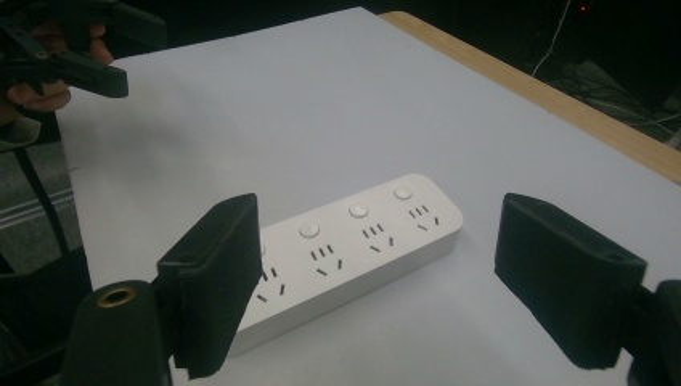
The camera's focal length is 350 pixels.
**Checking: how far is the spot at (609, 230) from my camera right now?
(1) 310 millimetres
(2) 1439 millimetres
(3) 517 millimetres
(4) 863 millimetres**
1

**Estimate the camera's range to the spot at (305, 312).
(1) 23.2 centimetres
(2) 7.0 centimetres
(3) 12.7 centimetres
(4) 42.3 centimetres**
1

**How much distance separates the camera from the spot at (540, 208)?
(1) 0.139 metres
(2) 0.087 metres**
2

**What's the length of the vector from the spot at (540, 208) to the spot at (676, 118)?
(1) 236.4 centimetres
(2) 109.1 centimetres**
1

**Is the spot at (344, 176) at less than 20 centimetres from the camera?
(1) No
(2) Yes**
1

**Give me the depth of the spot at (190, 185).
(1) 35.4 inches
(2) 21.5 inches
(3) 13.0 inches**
3

